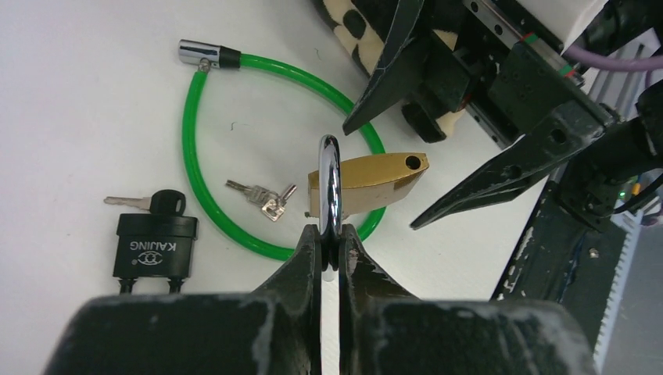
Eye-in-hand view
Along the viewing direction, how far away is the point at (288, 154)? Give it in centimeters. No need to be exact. Approximately 34 cm.
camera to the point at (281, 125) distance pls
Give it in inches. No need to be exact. Approximately 14 in.
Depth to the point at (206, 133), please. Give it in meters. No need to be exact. Approximately 0.32 m.
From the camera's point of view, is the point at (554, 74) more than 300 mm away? No.
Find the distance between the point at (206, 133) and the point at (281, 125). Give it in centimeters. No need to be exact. Approximately 7 cm.
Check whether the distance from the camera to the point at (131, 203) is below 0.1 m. No.
